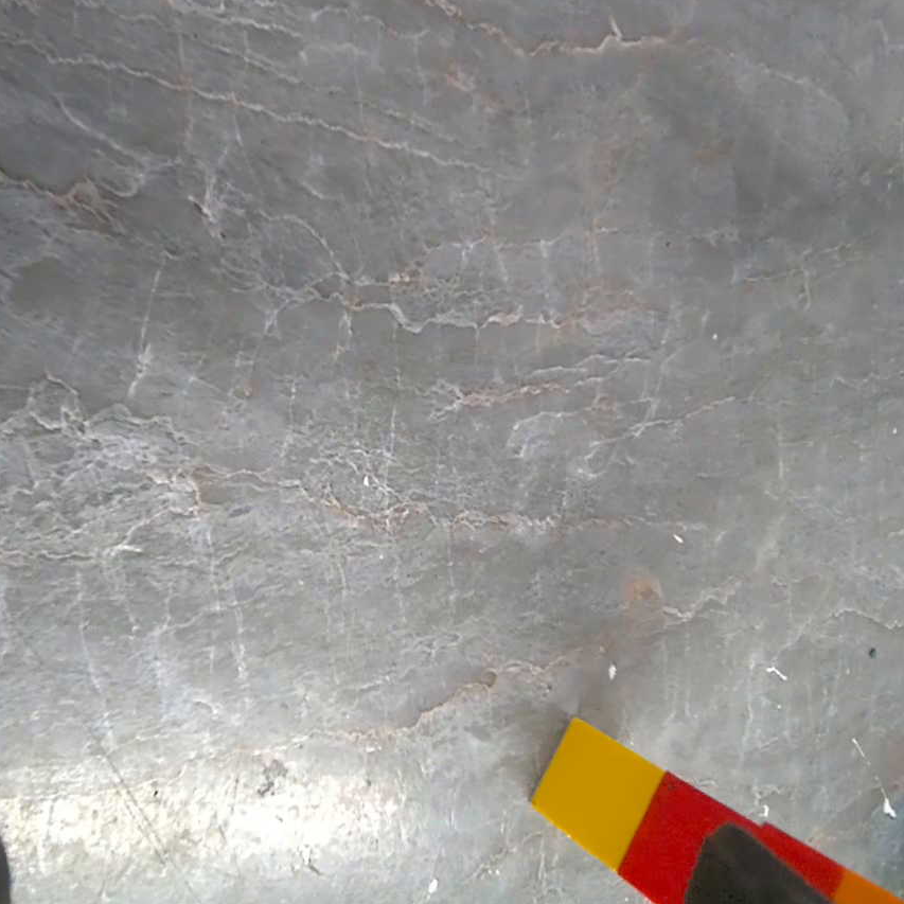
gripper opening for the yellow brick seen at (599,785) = 3 cm
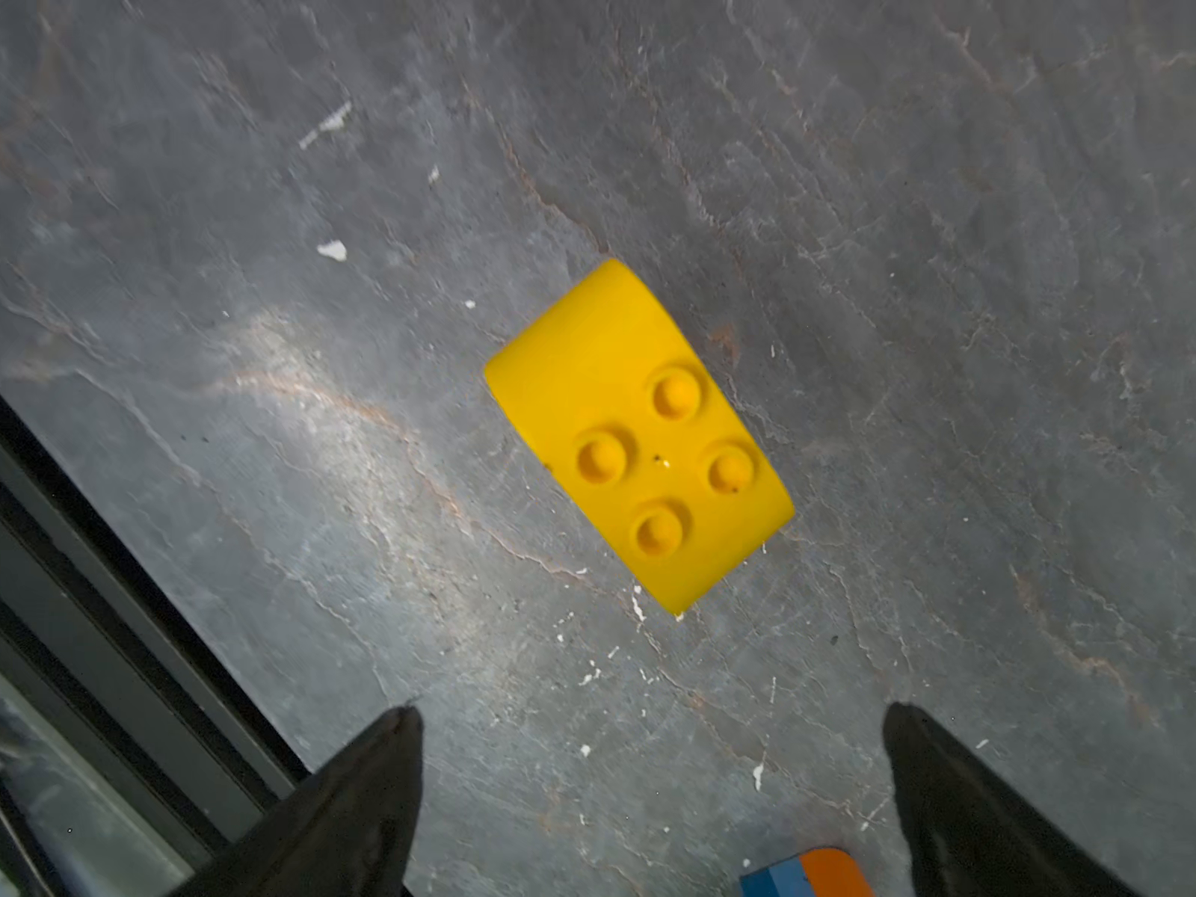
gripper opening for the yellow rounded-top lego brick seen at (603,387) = 3 cm
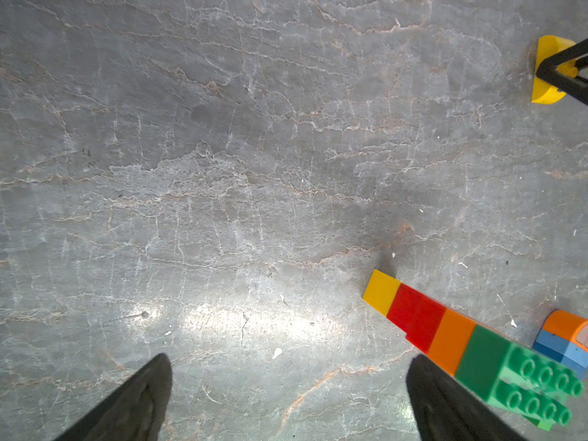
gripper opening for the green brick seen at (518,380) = 3 cm
